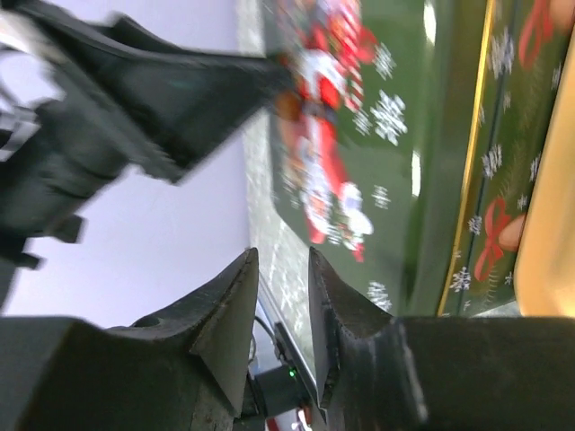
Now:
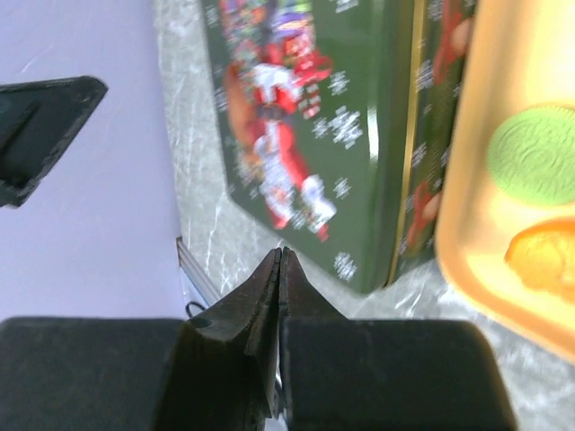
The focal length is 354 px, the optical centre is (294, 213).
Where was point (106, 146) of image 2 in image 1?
hidden
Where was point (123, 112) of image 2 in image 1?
hidden
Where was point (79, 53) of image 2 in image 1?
hidden
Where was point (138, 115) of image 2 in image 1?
hidden
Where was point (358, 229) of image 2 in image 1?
[398, 254]
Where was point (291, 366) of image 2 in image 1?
on the gripper
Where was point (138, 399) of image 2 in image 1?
on the gripper
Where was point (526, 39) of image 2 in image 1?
out of view
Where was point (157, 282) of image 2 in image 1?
hidden
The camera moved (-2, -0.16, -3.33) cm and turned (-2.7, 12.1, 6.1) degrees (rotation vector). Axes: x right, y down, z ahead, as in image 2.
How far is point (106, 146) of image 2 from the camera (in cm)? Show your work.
Same point in image 1: hidden, so can't triangulate
Estimated depth ~ 56.8 cm
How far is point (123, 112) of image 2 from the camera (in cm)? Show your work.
Same point in image 1: hidden, so can't triangulate
Estimated depth ~ 56.0 cm
